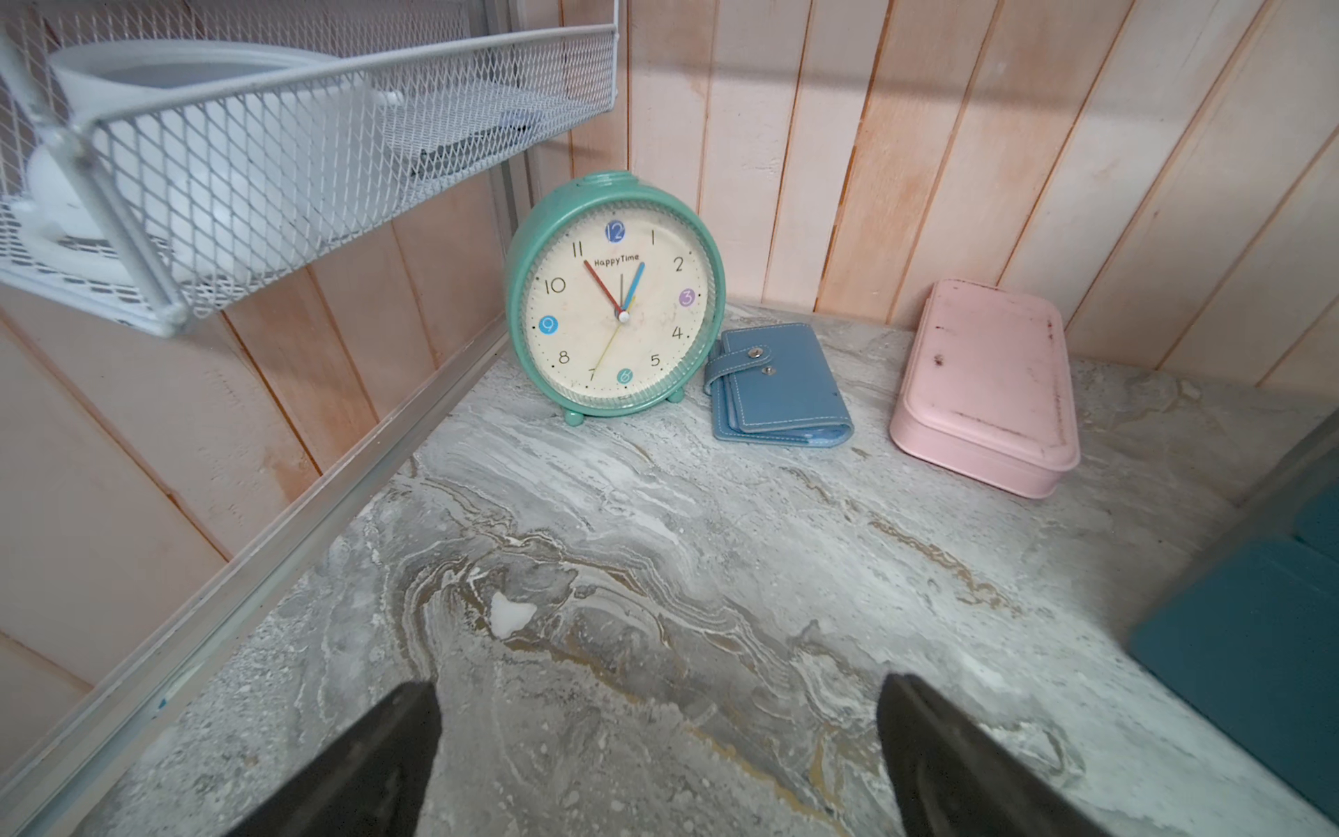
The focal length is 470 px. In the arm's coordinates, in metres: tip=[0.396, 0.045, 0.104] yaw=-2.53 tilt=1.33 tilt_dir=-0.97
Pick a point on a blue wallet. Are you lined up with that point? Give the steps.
Blue wallet: pixel (774, 383)
Going straight down, the gripper lands at: (651, 817)
Error right in the picture ≈ 0.076 m
Error up in the picture ≈ 0.204 m
Picture right, in the arm's axes = (cos(yaw), sin(yaw)) = (cos(-2.53), sin(-2.53)) = (-0.819, -0.574)
Picture up, in the arm's axes = (-sin(yaw), cos(yaw)) = (0.574, -0.819)
Move = error right * picture right + error up * picture up = 0.076 * (-0.819, -0.574) + 0.204 * (0.574, -0.819) = (0.055, -0.211) m
Target = tip + move = (0.396, 0.045) + (0.055, -0.211) = (0.451, -0.166) m
Length of the move = sqrt(0.055^2 + (-0.211)^2) = 0.218 m
Lined up (within 0.02 m)? 0.218 >= 0.02, so no
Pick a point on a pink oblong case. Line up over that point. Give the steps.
Pink oblong case: pixel (985, 383)
Going straight down, the gripper lands at: (651, 817)
Error right in the picture ≈ 0.200 m
Error up in the picture ≈ 0.191 m
Picture right, in the arm's axes = (cos(yaw), sin(yaw)) = (cos(-2.53), sin(-2.53)) = (-0.819, -0.574)
Picture up, in the arm's axes = (-sin(yaw), cos(yaw)) = (0.574, -0.819)
Move = error right * picture right + error up * picture up = 0.200 * (-0.819, -0.574) + 0.191 * (0.574, -0.819) = (-0.054, -0.271) m
Target = tip + move = (0.396, 0.045) + (-0.054, -0.271) = (0.342, -0.226) m
Length of the move = sqrt((-0.054)^2 + (-0.271)^2) = 0.276 m
Already lined up (within 0.02 m)? 0.276 >= 0.02, so no
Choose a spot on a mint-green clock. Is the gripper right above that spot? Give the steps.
Mint-green clock: pixel (616, 297)
Going straight down, the gripper lands at: (651, 817)
Error right in the picture ≈ -0.022 m
Error up in the picture ≈ 0.202 m
Picture right, in the arm's axes = (cos(yaw), sin(yaw)) = (cos(-2.53), sin(-2.53)) = (-0.819, -0.574)
Picture up, in the arm's axes = (-sin(yaw), cos(yaw)) = (0.574, -0.819)
Move = error right * picture right + error up * picture up = -0.022 * (-0.819, -0.574) + 0.202 * (0.574, -0.819) = (0.134, -0.153) m
Target = tip + move = (0.396, 0.045) + (0.134, -0.153) = (0.530, -0.108) m
Length of the move = sqrt(0.134^2 + (-0.153)^2) = 0.203 m
Lined up (within 0.02 m)? 0.203 >= 0.02, so no
